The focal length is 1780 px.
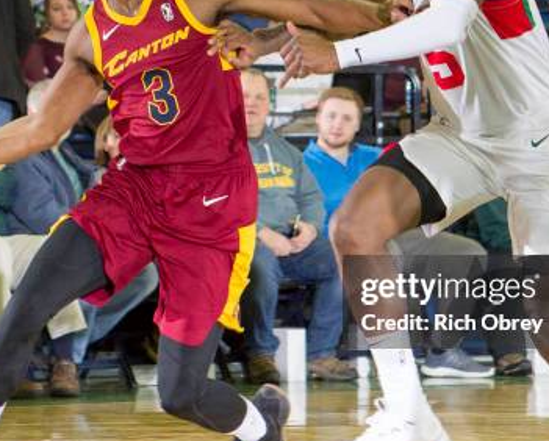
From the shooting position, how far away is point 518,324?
9.95 m

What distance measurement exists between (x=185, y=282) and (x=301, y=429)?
1807 millimetres

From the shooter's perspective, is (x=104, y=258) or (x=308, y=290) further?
(x=308, y=290)

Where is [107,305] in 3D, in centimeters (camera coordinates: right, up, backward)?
(-80, -41, -855)

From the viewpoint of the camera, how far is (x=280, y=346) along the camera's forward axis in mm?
9138

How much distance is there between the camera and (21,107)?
955 cm

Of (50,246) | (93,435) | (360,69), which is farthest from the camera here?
(360,69)

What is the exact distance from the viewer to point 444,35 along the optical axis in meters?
4.61

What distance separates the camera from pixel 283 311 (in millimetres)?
9807

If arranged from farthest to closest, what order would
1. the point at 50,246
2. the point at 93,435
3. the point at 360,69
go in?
the point at 360,69 > the point at 93,435 > the point at 50,246

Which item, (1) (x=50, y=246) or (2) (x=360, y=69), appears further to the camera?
(2) (x=360, y=69)

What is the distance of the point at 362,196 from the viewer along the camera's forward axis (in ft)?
16.6

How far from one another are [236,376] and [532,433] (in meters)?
2.92

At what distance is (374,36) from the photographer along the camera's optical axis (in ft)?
15.1

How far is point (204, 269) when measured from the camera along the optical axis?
5.04 meters

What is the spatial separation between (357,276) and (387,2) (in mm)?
799

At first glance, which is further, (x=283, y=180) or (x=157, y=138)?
(x=283, y=180)

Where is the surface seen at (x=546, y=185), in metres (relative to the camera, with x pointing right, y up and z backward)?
(0.78, 0.10, -5.11)

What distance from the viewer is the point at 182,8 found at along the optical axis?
16.4 feet

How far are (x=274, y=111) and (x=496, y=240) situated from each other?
5.57 ft

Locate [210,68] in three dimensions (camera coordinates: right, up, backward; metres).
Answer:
(-0.18, 0.44, -5.08)

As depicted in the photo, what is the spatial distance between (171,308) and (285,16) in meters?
0.88

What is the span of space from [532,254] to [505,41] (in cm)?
61
